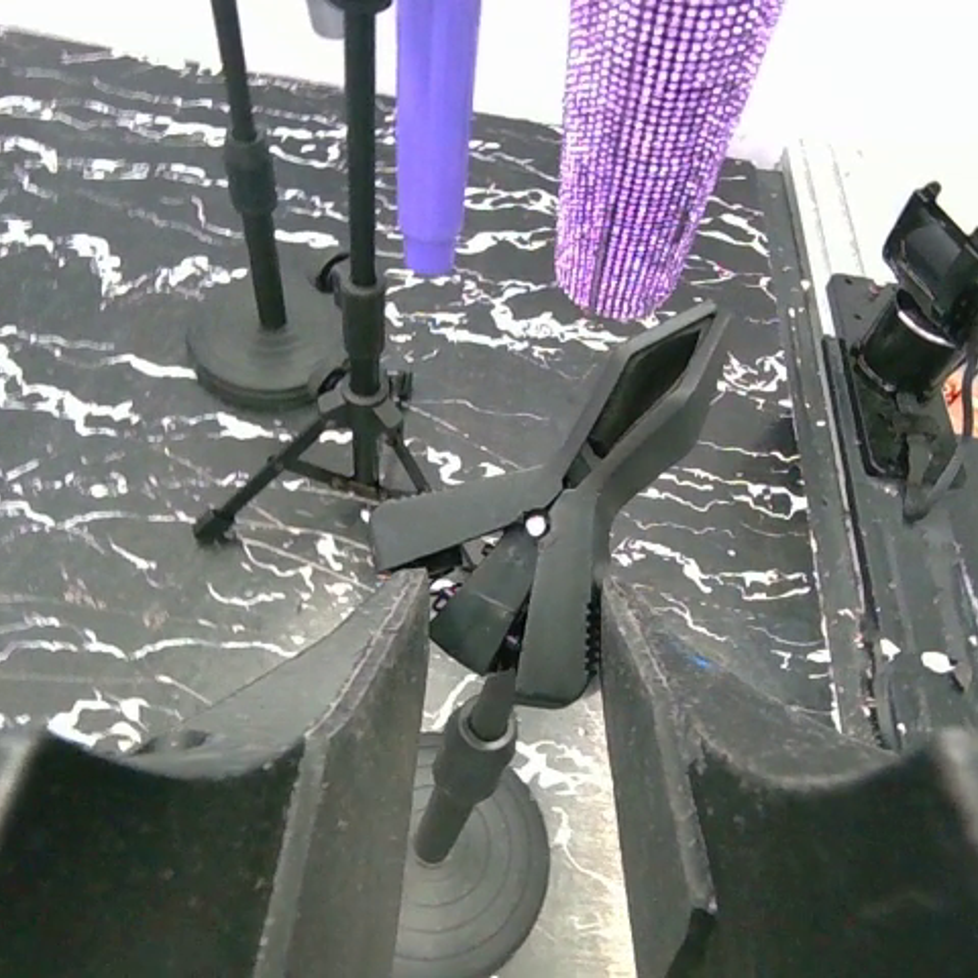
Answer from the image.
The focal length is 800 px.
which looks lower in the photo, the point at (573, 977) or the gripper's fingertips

the point at (573, 977)

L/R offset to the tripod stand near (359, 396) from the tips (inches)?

3.0 inches left

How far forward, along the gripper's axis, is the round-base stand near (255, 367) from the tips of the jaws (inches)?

~11.4 inches

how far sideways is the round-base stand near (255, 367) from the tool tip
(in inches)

6.4 inches left

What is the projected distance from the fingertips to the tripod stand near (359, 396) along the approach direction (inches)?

~7.8 inches

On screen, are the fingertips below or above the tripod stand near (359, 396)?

below

